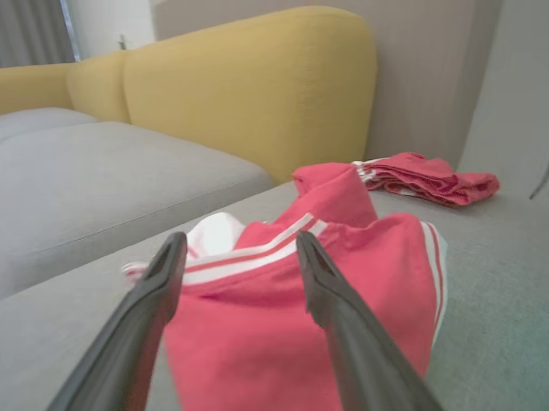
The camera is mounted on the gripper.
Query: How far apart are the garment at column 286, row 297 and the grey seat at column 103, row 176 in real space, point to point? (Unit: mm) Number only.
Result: 532
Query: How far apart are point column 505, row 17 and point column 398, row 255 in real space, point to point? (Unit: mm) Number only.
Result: 892
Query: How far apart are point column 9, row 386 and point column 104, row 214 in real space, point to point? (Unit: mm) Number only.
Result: 330
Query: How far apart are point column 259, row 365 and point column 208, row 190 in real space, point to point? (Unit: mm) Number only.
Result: 451
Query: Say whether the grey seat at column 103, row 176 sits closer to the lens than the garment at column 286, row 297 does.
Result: nope
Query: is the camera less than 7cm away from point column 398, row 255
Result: nope
